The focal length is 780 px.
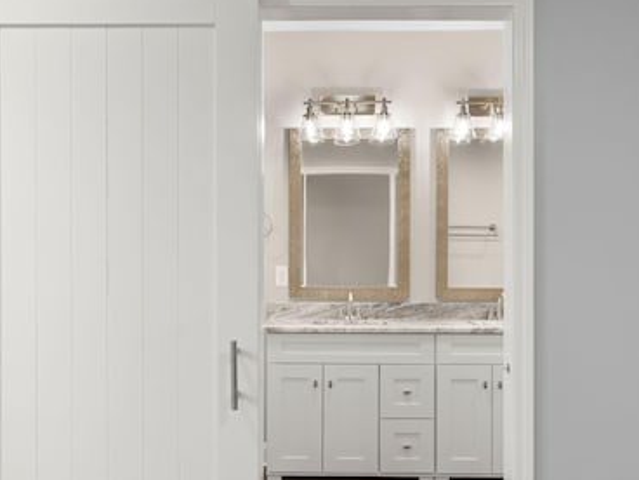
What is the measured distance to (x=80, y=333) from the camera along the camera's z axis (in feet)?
7.23

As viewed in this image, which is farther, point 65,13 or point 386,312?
point 386,312

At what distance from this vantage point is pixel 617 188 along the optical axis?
2260 millimetres

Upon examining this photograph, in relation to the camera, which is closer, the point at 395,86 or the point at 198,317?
the point at 198,317

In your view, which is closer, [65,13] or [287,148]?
[65,13]

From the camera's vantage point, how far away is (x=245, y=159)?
2.20 meters

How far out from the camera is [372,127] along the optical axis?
4.55m

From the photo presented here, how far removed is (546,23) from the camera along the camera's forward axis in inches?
89.7

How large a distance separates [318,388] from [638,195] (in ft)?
7.35

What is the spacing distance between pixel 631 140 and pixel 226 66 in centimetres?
118

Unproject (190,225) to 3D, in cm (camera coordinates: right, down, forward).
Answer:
(-36, -4, 220)

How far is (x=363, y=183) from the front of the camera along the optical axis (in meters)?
4.55

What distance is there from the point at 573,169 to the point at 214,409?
1.24 meters

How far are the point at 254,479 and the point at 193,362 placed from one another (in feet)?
1.21

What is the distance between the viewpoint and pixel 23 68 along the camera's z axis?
7.30ft

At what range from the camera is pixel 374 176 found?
4.55 metres

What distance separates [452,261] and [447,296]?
0.67 ft

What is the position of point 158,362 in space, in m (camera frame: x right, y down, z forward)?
(-0.45, 0.35, 2.19)

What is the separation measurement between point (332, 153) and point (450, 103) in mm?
748

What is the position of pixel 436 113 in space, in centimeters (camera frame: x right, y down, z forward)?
(68, -73, 457)

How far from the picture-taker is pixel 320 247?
456 centimetres
